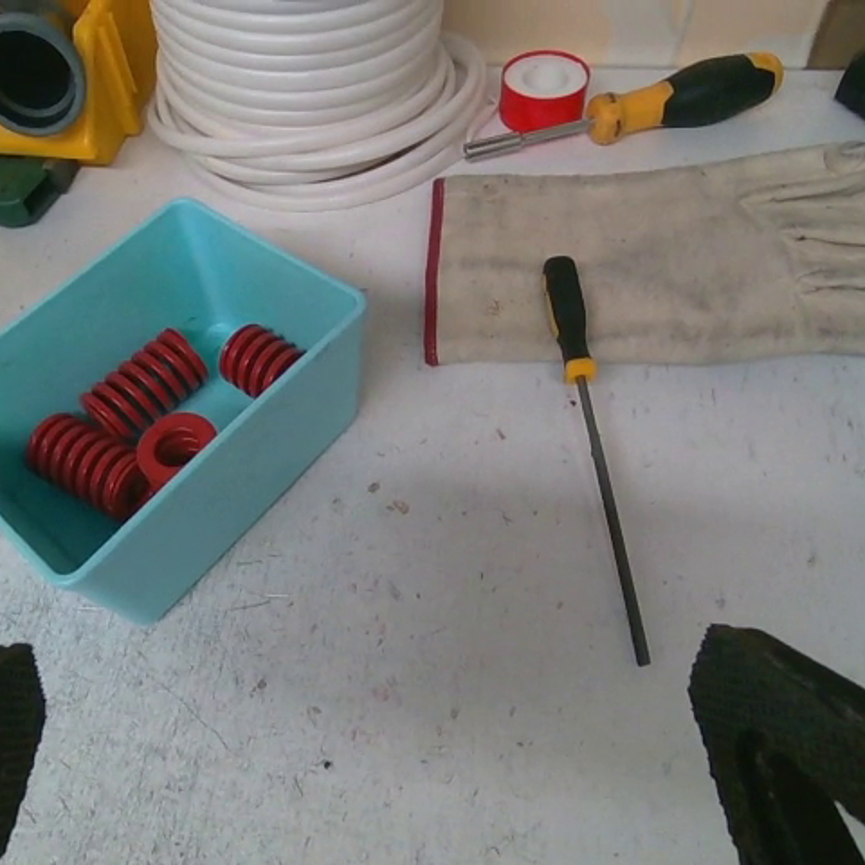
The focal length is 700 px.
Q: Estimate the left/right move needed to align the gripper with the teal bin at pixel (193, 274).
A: 0.076 m to the left
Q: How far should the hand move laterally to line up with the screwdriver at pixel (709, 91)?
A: 0.193 m to the right
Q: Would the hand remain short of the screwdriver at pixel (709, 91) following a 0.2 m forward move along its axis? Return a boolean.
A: true
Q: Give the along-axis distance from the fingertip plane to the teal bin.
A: about 0.249 m
